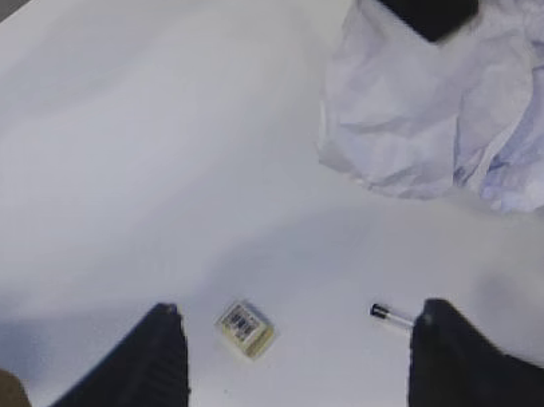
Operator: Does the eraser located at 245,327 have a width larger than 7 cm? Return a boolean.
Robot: false
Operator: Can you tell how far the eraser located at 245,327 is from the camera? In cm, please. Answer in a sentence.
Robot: The eraser located at 245,327 has a depth from the camera of 43.2 cm.
